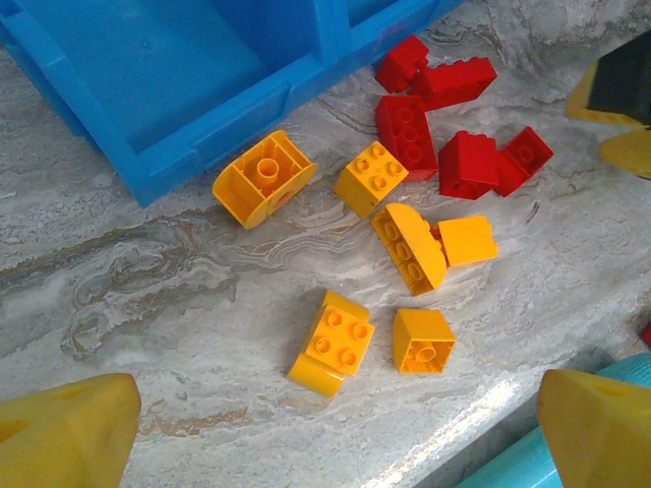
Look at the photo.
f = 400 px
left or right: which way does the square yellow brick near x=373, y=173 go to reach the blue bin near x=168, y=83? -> Left.
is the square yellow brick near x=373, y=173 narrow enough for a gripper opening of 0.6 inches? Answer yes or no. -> No.
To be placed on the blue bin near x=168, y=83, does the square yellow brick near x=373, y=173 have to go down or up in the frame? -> Up.
